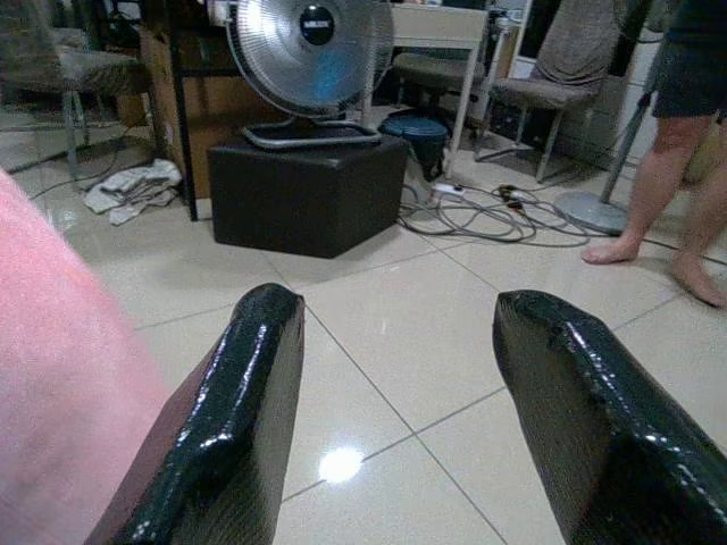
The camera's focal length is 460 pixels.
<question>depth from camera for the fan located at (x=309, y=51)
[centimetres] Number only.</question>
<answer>116.4</answer>
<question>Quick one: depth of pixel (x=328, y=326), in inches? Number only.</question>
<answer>41.3</answer>
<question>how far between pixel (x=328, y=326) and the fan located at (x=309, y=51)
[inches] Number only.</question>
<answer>27.2</answer>
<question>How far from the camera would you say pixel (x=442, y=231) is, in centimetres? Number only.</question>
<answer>150.2</answer>
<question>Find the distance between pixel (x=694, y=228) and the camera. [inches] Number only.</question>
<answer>50.5</answer>
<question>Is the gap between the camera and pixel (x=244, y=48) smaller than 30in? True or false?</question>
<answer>false</answer>
